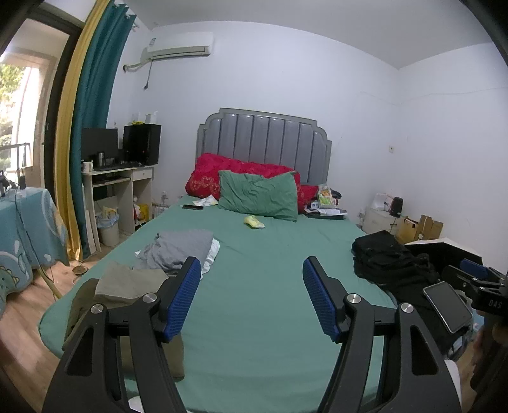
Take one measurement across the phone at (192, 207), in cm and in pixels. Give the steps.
Real size ≈ 16.8 cm
Endpoints: (181, 206), (203, 208)
Apparent size = √((203 − 181)² + (208 − 206)²) = 22 px
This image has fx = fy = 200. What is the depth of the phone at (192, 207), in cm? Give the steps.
Depth = focal length × real size / apparent size = 200 × 16.8 / 22 = 152.7 cm
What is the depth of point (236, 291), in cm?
60.9
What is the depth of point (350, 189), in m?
2.21
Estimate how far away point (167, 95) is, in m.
1.79
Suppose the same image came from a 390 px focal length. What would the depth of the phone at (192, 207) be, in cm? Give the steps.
Depth = focal length × real size / apparent size = 390 × 16.8 / 22 = 297.8 cm
